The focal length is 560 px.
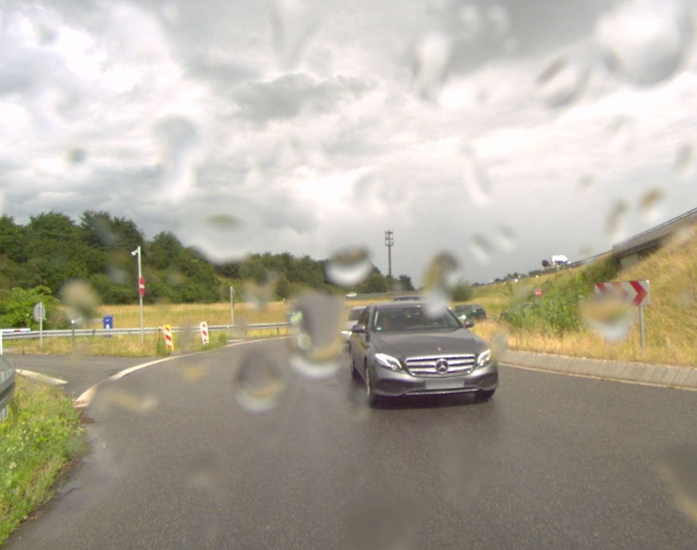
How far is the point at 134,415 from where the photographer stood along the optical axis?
852cm

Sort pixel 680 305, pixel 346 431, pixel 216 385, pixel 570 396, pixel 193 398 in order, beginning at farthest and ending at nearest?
pixel 680 305 > pixel 216 385 > pixel 193 398 > pixel 570 396 > pixel 346 431

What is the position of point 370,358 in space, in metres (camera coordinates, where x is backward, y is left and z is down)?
(-7.98, -0.33, 1.22)

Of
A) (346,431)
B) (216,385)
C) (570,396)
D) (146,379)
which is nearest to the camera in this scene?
(346,431)

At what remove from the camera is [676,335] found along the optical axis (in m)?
12.5

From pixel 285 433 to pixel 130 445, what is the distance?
1888mm

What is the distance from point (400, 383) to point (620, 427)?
275 cm

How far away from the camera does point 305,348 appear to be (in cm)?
2024

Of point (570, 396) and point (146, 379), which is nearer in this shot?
point (570, 396)

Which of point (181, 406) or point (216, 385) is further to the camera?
point (216, 385)

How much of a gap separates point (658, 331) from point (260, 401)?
1000cm

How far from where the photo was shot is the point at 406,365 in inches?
294

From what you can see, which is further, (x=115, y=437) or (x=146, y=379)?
(x=146, y=379)

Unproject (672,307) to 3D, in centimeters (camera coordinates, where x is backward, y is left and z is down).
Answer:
(-1427, -850, 88)

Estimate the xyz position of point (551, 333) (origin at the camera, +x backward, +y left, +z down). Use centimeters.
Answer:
(-1825, -679, 199)

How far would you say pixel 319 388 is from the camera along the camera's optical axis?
10.3 m

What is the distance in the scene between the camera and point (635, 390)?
28.3 feet

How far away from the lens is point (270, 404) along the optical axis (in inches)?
351

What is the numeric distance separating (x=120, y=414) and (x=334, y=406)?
3358 millimetres

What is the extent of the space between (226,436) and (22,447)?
2209 mm

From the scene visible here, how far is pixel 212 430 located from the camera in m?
7.35

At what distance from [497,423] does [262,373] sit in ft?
23.4

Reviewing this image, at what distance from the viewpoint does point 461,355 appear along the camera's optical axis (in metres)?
7.60
